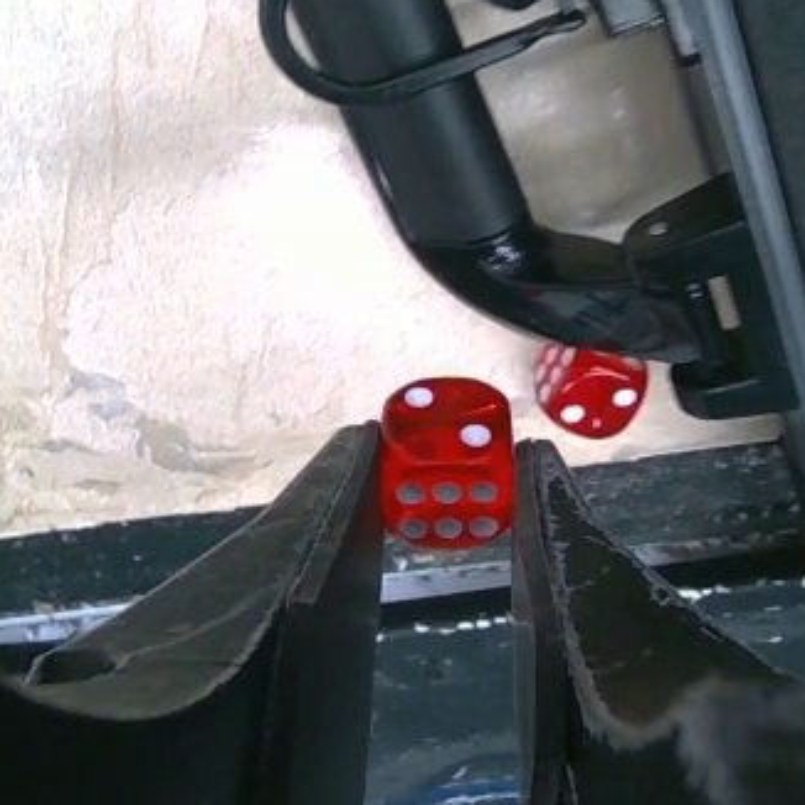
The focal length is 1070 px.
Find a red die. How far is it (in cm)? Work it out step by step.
Pixel: (443, 470)
Opposite edges: (381, 462), (512, 462)
Apparent size = 512 - 381 = 131 px
Actual size ~ 1.5 cm
Distance = focal length * actual size / apparent size = 1070 * 1.5 / 131 = 12.3 cm
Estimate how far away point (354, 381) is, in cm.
22.3
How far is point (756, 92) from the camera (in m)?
0.144
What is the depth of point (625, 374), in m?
0.209
